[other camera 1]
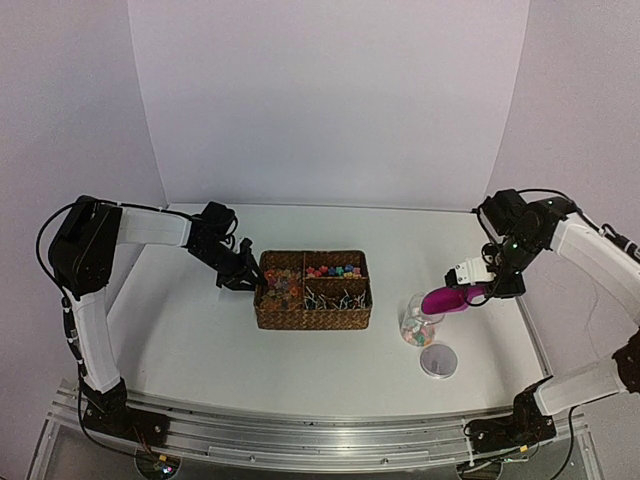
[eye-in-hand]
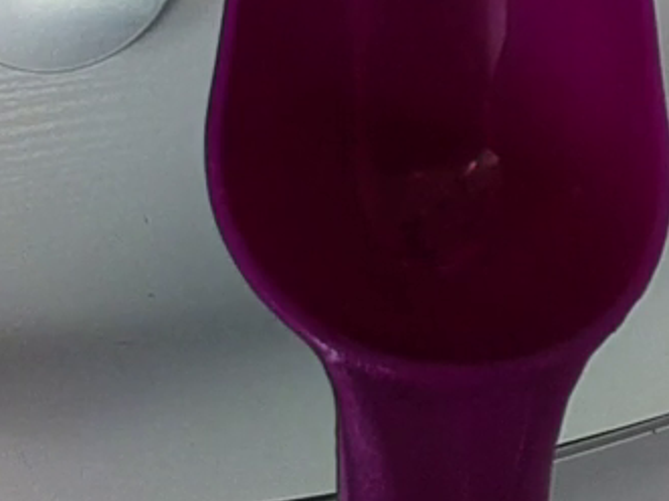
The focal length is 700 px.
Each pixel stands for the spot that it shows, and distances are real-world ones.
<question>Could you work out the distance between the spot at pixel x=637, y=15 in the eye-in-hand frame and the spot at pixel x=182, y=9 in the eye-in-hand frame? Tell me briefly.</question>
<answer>About 0.157 metres.</answer>
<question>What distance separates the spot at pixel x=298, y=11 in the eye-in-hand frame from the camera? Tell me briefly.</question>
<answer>It's roughly 0.101 metres from the lens.</answer>
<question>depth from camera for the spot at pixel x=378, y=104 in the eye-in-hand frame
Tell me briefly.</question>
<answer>It's about 0.114 metres away.</answer>
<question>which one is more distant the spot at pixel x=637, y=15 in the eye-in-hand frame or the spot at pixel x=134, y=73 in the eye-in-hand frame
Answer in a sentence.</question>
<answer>I'd go with the spot at pixel x=134, y=73 in the eye-in-hand frame.</answer>
